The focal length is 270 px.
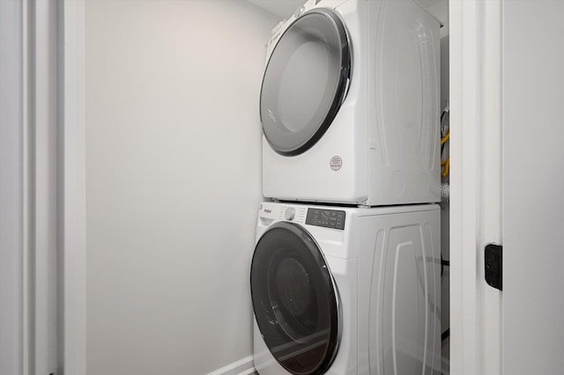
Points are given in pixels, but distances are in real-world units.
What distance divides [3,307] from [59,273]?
98 mm

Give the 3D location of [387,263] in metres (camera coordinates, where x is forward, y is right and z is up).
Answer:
(1.19, 0.47, -0.34)

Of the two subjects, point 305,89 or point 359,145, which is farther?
point 305,89

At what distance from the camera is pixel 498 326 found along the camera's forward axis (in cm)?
51

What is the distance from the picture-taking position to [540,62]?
0.50 m

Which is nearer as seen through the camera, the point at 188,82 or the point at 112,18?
the point at 112,18

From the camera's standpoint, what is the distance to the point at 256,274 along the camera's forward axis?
1534 millimetres

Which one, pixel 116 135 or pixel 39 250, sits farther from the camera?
pixel 116 135

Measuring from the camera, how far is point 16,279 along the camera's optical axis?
0.43 m

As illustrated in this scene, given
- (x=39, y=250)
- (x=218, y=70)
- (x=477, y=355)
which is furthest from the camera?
(x=218, y=70)

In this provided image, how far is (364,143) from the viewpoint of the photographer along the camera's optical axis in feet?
3.73

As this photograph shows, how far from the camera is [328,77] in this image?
1220 millimetres

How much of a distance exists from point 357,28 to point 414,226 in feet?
3.12

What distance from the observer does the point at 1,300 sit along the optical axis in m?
0.45

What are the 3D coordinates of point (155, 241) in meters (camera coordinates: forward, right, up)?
(1.41, -0.66, -0.28)

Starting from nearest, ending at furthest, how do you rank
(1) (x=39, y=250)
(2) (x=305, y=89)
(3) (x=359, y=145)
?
(1) (x=39, y=250) < (3) (x=359, y=145) < (2) (x=305, y=89)

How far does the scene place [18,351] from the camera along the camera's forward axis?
433 millimetres

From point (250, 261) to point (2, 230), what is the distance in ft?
4.61

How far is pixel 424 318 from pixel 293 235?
80 cm

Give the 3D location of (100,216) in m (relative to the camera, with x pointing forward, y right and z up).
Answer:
(1.26, -0.85, -0.14)

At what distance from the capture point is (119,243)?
131 cm

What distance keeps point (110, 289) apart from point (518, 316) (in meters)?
1.50

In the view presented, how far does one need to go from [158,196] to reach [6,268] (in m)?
1.01
